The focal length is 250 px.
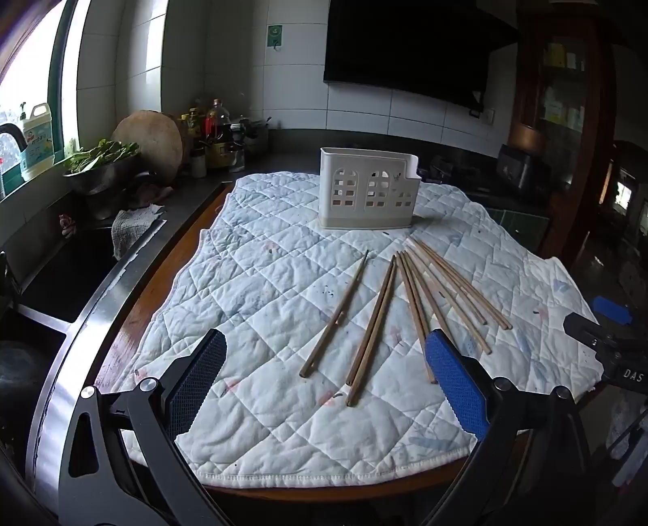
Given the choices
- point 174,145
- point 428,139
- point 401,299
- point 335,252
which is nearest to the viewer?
point 401,299

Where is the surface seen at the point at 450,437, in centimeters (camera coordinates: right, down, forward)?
(11.4, 16.2, 16.7)

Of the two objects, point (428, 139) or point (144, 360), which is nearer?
point (144, 360)

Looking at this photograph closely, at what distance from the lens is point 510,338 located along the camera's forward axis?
258 millimetres

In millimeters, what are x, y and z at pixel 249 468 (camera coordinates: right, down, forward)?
(-63, 168, 144)

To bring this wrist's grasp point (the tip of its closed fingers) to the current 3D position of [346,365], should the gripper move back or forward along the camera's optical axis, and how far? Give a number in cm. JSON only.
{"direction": "forward", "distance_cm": 10.8}

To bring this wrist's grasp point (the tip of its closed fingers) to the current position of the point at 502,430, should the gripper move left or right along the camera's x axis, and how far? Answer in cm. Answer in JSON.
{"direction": "right", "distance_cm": 4.7}

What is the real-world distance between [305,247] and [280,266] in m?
0.07

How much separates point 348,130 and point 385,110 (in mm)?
232

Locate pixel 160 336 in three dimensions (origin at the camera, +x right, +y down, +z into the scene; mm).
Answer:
(-196, 88, 239)

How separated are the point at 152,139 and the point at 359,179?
69.7 centimetres

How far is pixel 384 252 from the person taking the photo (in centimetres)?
41.8

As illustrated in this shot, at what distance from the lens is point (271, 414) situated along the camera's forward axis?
0.618 feet

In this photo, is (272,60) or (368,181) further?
(272,60)

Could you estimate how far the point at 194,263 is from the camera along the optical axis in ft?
1.21

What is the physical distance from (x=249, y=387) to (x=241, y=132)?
3.039 feet

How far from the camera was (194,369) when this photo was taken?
0.248 ft

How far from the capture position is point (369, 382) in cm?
22.3

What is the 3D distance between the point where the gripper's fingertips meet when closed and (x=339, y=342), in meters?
0.14

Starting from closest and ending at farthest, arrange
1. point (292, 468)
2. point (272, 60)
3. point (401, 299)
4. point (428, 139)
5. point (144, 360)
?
point (292, 468)
point (144, 360)
point (401, 299)
point (272, 60)
point (428, 139)

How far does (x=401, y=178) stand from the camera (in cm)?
42.8

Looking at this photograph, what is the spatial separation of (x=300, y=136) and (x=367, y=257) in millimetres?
1003

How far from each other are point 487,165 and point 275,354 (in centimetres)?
163.8

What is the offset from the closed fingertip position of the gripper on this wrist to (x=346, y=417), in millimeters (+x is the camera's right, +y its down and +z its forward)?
(17, 104, 59)

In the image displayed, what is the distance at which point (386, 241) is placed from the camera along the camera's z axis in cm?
44.5

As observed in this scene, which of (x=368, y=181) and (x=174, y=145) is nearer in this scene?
(x=368, y=181)

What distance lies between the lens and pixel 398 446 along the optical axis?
0.17 meters
